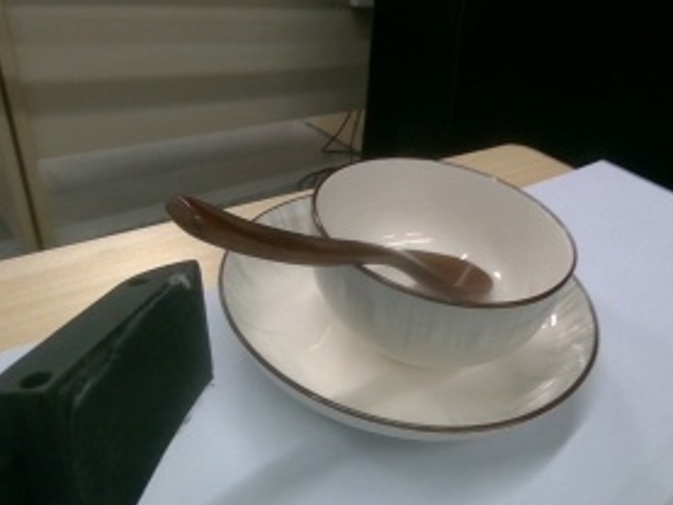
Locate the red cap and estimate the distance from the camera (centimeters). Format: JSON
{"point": null, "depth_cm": null}
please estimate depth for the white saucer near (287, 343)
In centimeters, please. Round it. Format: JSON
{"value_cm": 25}
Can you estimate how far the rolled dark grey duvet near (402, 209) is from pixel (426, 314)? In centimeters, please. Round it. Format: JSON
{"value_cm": null}
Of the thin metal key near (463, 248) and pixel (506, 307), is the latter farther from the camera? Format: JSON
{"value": null}
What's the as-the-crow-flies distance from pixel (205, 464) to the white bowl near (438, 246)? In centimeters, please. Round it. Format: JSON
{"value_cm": 14}
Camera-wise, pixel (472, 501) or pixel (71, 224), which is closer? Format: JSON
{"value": "pixel (472, 501)"}
